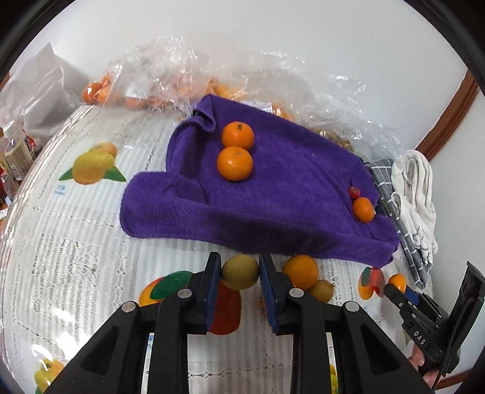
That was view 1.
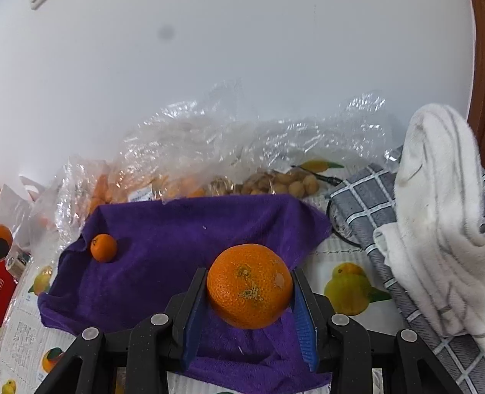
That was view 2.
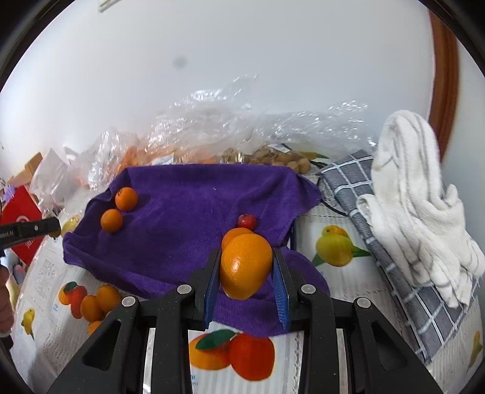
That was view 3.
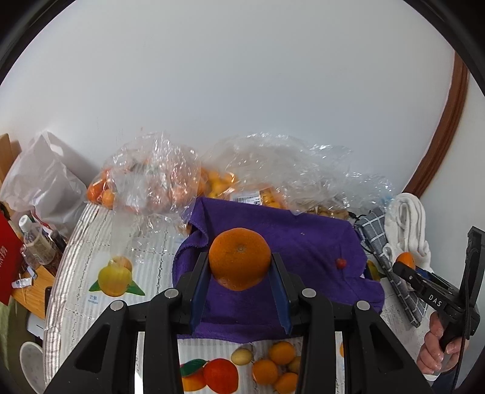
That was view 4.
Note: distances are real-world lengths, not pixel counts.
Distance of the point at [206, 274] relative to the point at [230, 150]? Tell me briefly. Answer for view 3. Around 25.0 centimetres, point to point.
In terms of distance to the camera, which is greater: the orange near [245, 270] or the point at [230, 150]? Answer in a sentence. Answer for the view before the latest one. The point at [230, 150] sits farther back.
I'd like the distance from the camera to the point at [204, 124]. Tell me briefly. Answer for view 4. Approximately 33.6 centimetres.
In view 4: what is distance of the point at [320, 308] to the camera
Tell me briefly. 6.4 centimetres or so.
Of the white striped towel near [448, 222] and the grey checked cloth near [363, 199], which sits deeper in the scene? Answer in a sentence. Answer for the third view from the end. The grey checked cloth is further.
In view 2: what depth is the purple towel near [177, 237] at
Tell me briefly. 31.2 centimetres or so.
